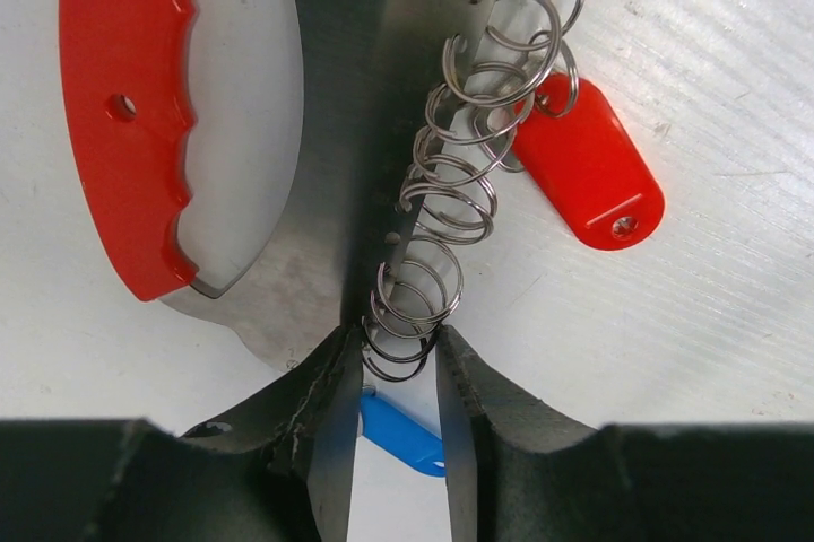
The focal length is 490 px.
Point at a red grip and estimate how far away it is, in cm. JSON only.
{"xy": [122, 34], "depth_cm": 10.0}
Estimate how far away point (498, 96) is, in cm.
10.0
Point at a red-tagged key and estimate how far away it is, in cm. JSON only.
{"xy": [574, 149], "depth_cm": 10.6}
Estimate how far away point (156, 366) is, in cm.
16.5
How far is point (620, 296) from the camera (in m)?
0.132
